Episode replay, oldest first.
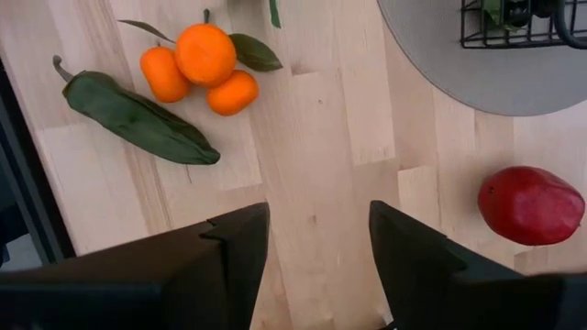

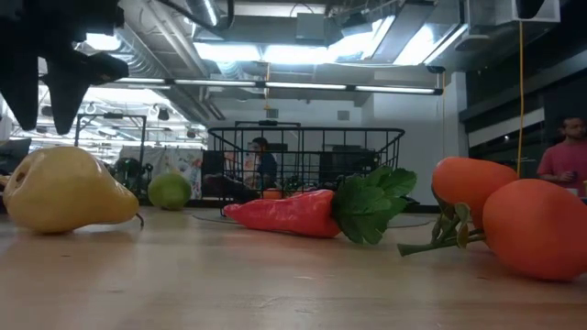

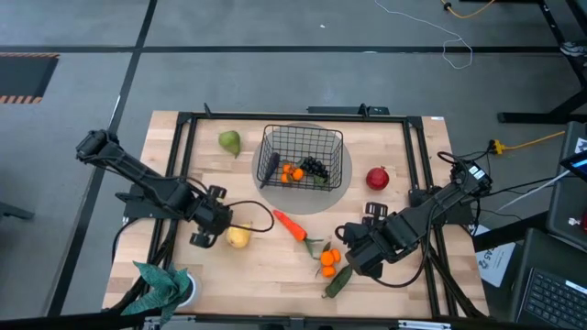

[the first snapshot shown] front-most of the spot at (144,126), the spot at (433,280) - The spot at (433,280)
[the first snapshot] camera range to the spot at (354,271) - 13 in
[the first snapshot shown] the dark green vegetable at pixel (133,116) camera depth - 9 in
